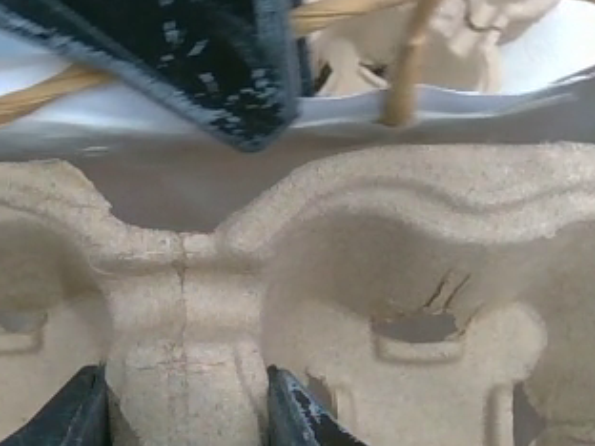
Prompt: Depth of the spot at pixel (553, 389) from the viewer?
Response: The spot at pixel (553, 389) sits about 16.5 cm away.

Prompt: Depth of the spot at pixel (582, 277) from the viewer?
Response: The spot at pixel (582, 277) sits about 15.7 cm away.

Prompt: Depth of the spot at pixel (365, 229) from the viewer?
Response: The spot at pixel (365, 229) sits about 14.1 cm away.

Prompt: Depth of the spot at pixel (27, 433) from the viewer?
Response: The spot at pixel (27, 433) sits about 9.9 cm away.

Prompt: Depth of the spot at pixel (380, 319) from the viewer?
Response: The spot at pixel (380, 319) sits about 16.4 cm away.

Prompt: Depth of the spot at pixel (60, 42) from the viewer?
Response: The spot at pixel (60, 42) sits about 11.0 cm away.

